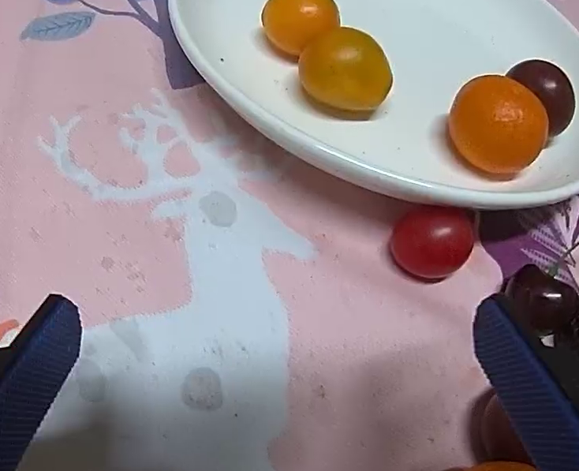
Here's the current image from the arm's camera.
Let me check the distance from the spot at x=445, y=193 to the spot at x=313, y=401. (in metres) Number only.
0.082
Measure the spot at x=403, y=87 to the spot at x=114, y=462, straight line. (in metres) Number only.
0.212
Ranking the spot at x=435, y=286 and the spot at x=313, y=401 by distance from the camera, which comes out farther?
spot at x=435, y=286
Compute the depth of the spot at x=403, y=87 in camera coordinates. (in metres) Number only.
0.236
depth from camera for the spot at x=114, y=462
(in metres) Number only.
0.129
